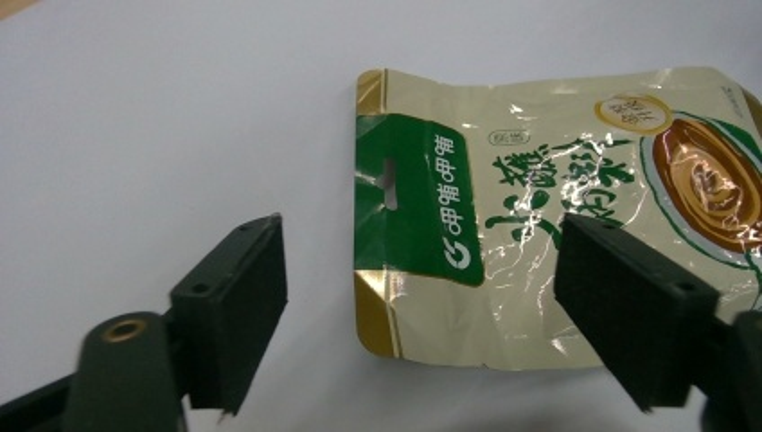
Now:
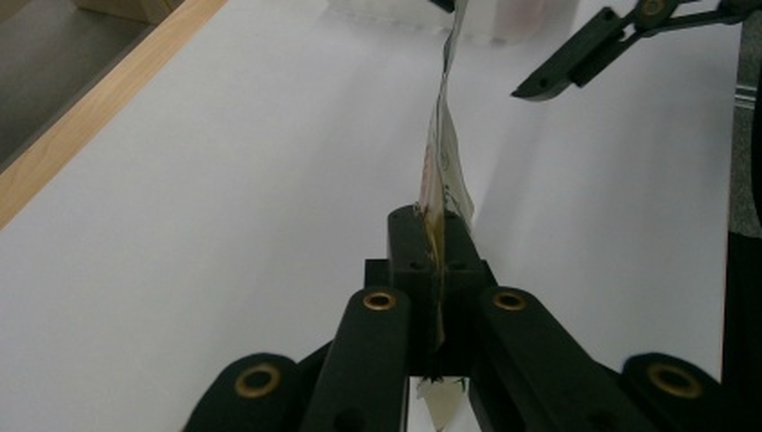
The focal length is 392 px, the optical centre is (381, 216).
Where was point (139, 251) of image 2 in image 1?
[283, 28]
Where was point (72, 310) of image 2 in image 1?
[183, 69]
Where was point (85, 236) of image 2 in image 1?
out of view
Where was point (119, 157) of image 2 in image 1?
out of view
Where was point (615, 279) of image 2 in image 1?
out of view
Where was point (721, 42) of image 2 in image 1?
out of view
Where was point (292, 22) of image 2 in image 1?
out of view
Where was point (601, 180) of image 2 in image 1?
out of view
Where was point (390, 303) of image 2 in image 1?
on the gripper
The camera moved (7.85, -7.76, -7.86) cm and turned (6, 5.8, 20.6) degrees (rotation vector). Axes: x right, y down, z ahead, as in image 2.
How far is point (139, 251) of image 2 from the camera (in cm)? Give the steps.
Match in image 1: (283, 28)
Lens distortion: small
With the camera's turn undone = (283, 28) rotated by (-6, -5.8, -20.6) degrees = (192, 122)
Shift in y = 122 - 251 = -129 px
Pixels from centre = 122 - 216 = -94 px
Depth = (focal length * move down - pixels from centre * move ahead) / shift = (392 * (-7.76) - (-94) * (-7.86)) / (-129) = (-3041.92 - 738.84) / (-129) = -3780.76 / (-129) = 29.3 cm
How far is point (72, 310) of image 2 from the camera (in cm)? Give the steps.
Match in image 1: (183, 69)
Lens distortion: small
With the camera's turn undone = (183, 69) rotated by (-6, -5.8, -20.6) degrees = (102, 194)
Shift in y = 194 - 310 = -116 px
Pixels from centre = 194 - 216 = -22 px
Depth = (focal length * move down - pixels from centre * move ahead) / shift = (392 * (-7.76) - (-22) * (-7.86)) / (-116) = (-3041.92 - 172.92) / (-116) = -3214.84 / (-116) = 27.7 cm
